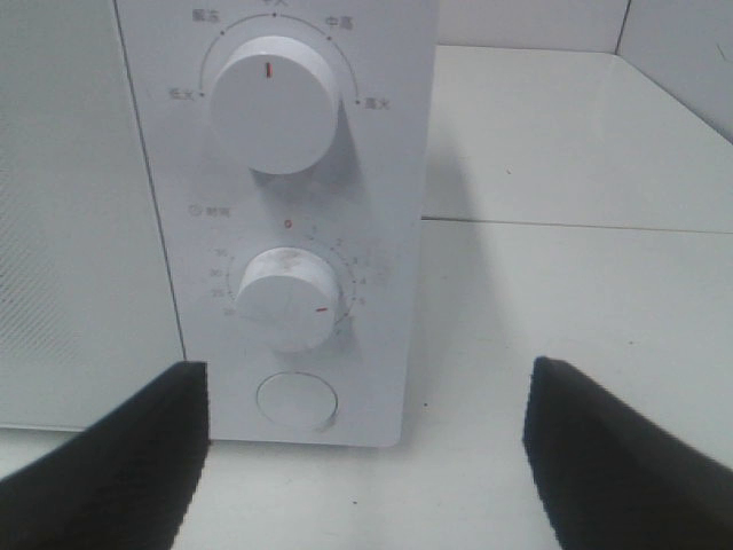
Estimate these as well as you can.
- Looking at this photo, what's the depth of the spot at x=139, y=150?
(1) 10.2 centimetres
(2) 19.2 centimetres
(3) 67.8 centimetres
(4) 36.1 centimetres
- 2
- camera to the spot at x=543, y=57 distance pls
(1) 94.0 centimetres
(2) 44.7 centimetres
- 1
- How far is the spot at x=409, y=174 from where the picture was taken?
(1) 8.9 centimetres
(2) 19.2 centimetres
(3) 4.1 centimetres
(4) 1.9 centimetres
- 2
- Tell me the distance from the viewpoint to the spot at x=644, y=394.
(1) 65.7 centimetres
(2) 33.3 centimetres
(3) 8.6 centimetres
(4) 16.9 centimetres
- 2
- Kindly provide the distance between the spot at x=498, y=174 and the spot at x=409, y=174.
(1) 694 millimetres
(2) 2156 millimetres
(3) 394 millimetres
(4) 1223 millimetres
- 3
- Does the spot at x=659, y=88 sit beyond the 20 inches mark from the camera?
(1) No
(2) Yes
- 2
